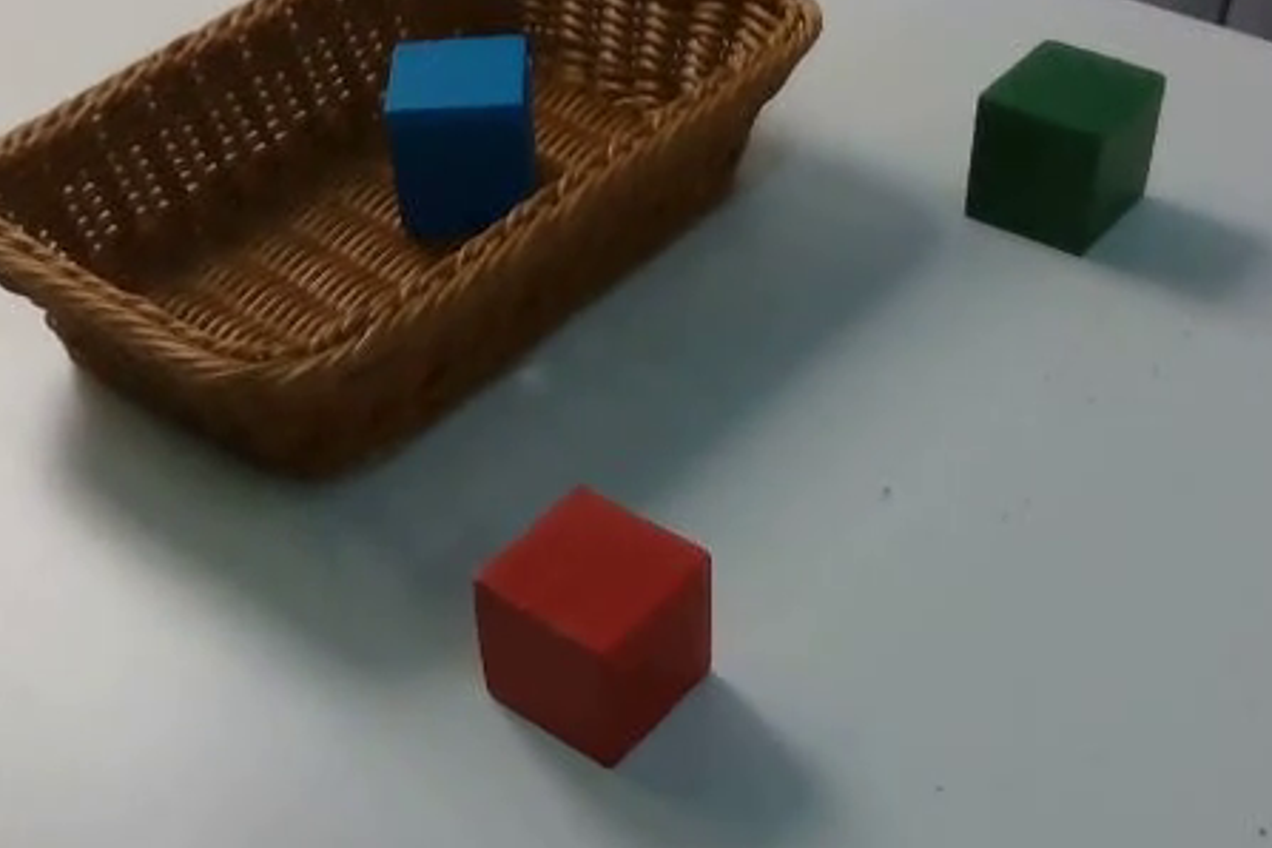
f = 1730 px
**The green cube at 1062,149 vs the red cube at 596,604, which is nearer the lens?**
The red cube

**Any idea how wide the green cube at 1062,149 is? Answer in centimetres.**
7.0 centimetres

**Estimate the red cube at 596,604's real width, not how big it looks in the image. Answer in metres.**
0.072 metres

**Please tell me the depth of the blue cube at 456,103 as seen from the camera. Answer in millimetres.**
639 millimetres

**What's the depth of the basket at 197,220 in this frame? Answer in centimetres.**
69.1 centimetres

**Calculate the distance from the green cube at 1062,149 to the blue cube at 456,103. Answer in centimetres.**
22.1 centimetres

